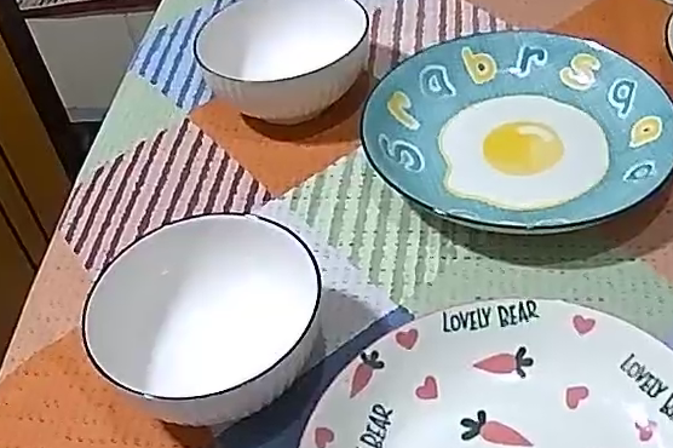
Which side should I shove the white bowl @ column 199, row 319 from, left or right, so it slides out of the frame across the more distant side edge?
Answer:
left
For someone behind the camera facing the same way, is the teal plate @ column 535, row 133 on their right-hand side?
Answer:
yes
